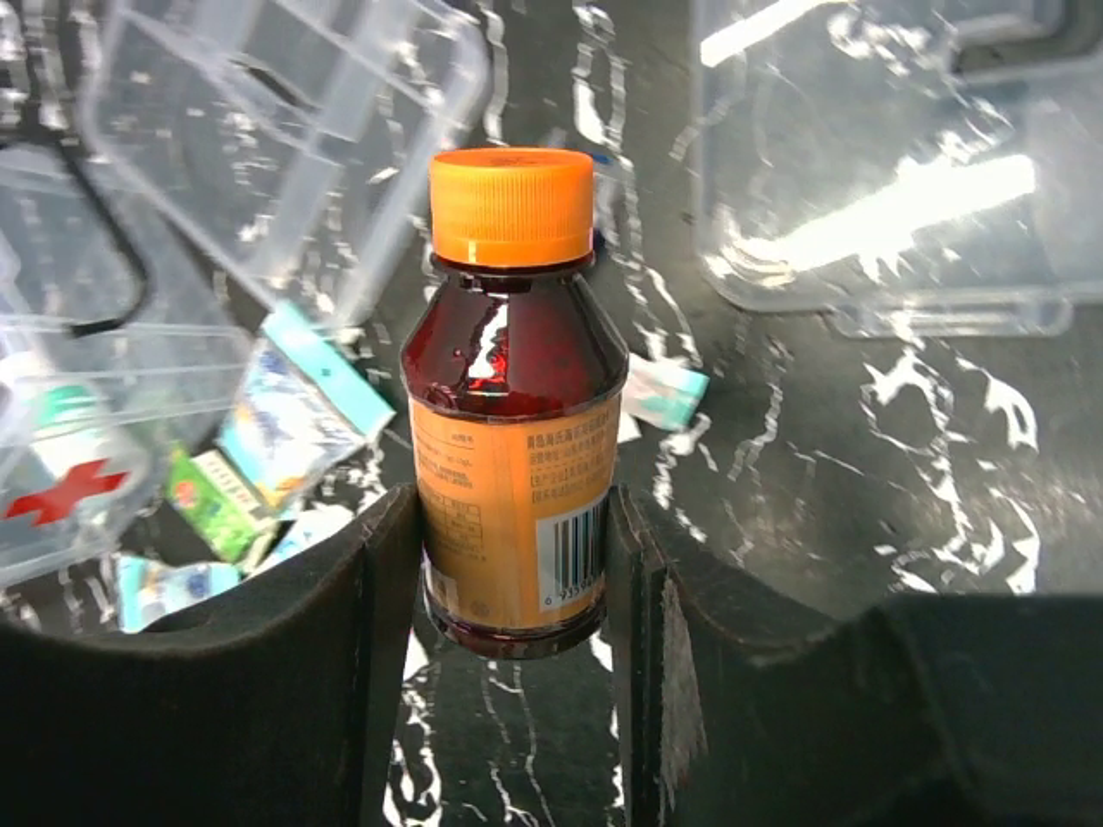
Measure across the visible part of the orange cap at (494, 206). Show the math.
Real size ≈ 2.7 cm
Edges: (431, 206), (592, 206)
Apparent size = 592 - 431 = 161 px
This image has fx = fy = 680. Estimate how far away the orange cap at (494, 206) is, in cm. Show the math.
Distance = focal length * real size / apparent size = 680 * 2.7 / 161 = 11.4 cm
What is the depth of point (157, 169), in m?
0.38
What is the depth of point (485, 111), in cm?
29.6
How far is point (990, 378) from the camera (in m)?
0.23
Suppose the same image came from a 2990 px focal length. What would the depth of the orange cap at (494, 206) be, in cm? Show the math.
Distance = focal length * real size / apparent size = 2990 * 2.7 / 161 = 50.1 cm
